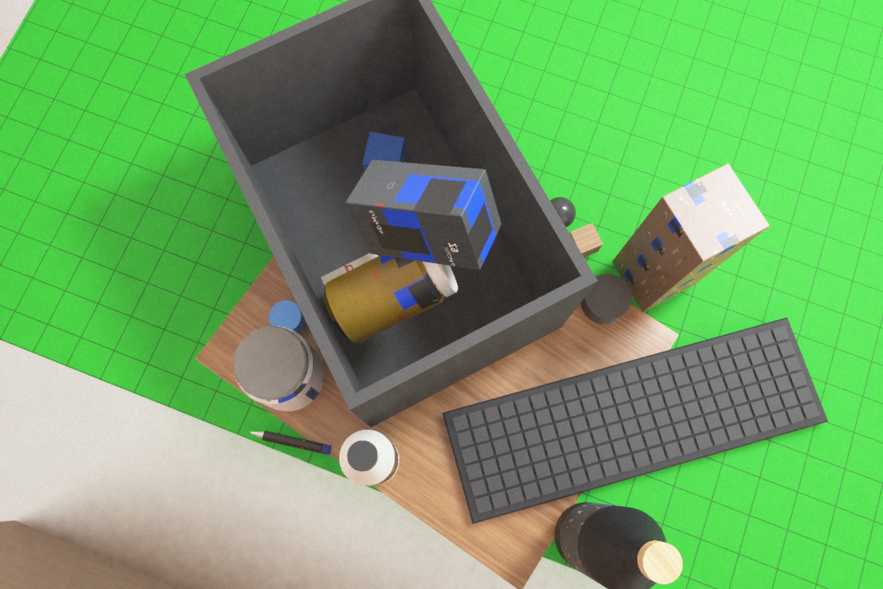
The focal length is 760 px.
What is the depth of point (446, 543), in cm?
149.4
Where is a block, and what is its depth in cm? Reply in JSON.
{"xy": [587, 239], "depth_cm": 92.4}
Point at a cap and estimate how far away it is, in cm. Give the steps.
Position in the image: (607, 299)
Opposite edges: (595, 321), (621, 278)
Span in pixels = √((621 - 595)² + (321 - 278)²) = 50 px
Physical span ≈ 6.2 cm
Depth = focal length × physical span / span in pixels = 760 × 6.2 / 50 = 94.2 cm
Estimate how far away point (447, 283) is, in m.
0.757
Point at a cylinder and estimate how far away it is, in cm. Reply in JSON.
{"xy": [287, 316], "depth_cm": 89.7}
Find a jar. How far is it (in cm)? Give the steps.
Position in the image: (279, 368)
Opposite edges: (251, 397), (306, 341)
Span in pixels = √((306 - 251)² + (397 - 341)²) = 78 px
Physical span ≈ 8.1 cm
Depth = focal length × physical span / span in pixels = 760 × 8.1 / 78 = 78.9 cm
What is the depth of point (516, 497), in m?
0.862
